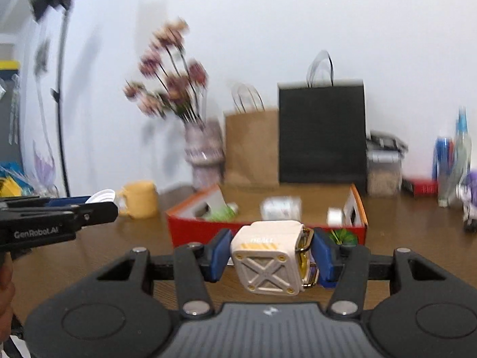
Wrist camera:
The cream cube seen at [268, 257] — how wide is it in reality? 3.5cm
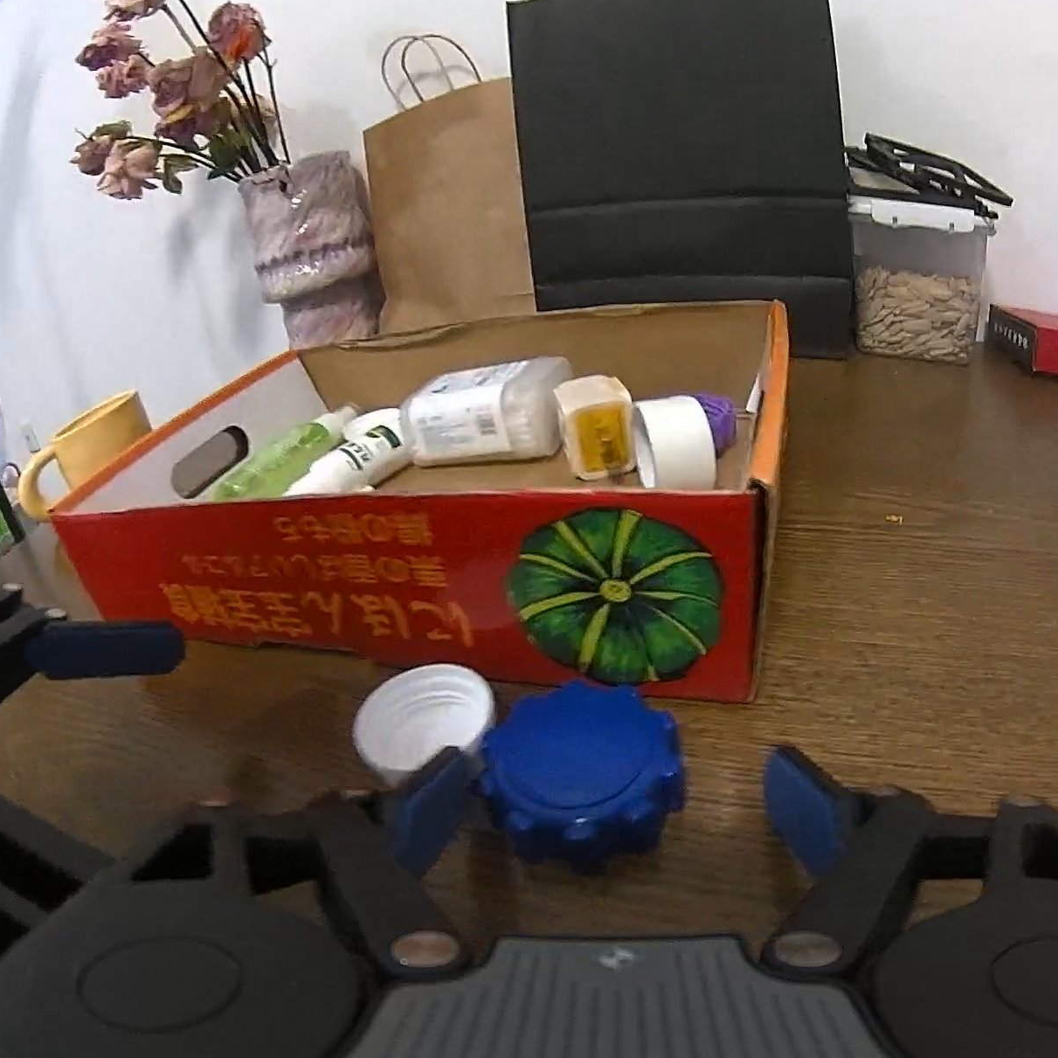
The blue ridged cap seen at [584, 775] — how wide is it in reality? 4.8cm
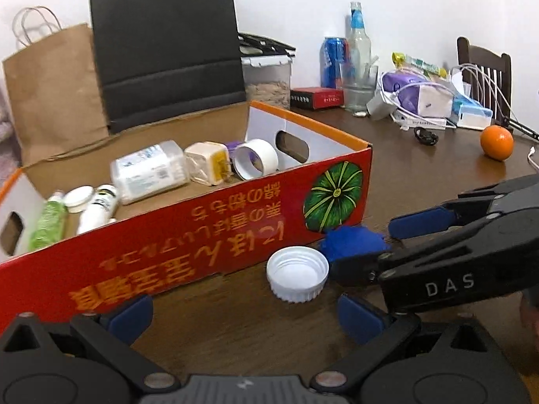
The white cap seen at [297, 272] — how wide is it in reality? 3.9cm
